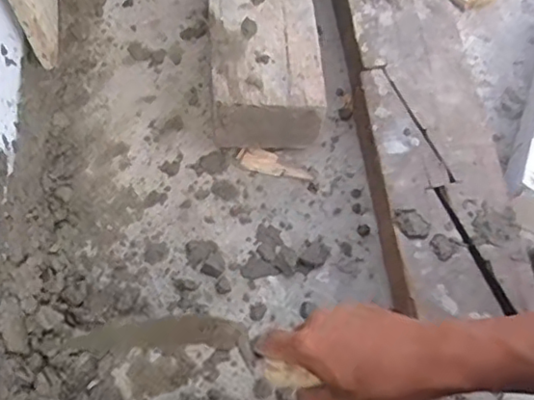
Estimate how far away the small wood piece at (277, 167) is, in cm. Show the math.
Edges: (235, 157), (311, 175)
Physical size ≈ 9.0 cm
Apparent size = √((311 - 235)² + (175 - 157)²) = 78 px
Focal length ≈ 610 px
Depth = focal length × physical size / apparent size = 610 × 9.0 / 78 = 70.4 cm
